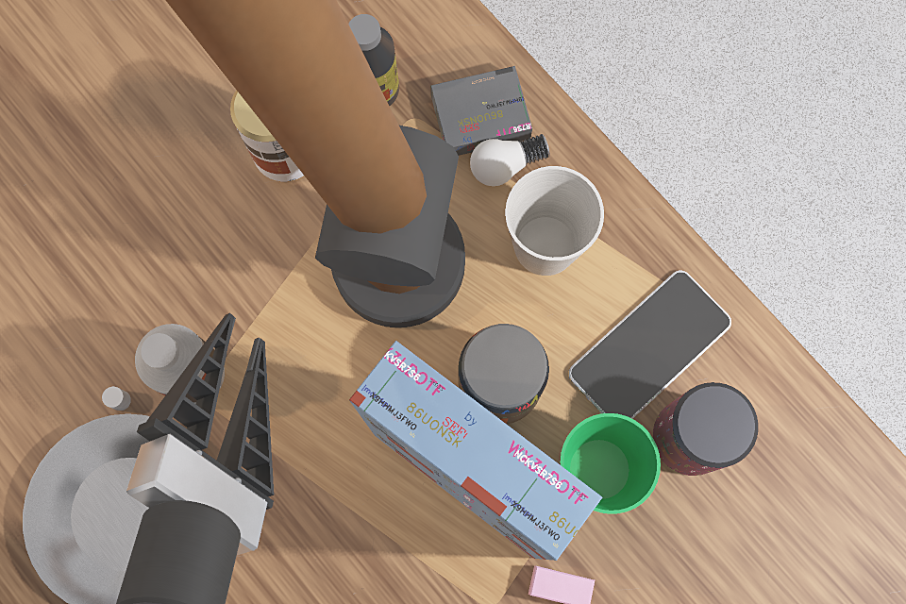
The segment joining the box at (x=481, y=109) and the surface at (x=191, y=2) has a length of twenty-four inches.
Seen from the camera, the cup at (x=553, y=218) lies at a depth of forty-four inches.
From where the picture was taken, the box at (x=481, y=109) is about forty-four inches away.
The camera is separated from the jar at (x=504, y=371) by thirty-nine inches.
Comparing the surface at (x=515, y=242) with the surface at (x=390, y=360), the object at greater depth is the surface at (x=515, y=242).
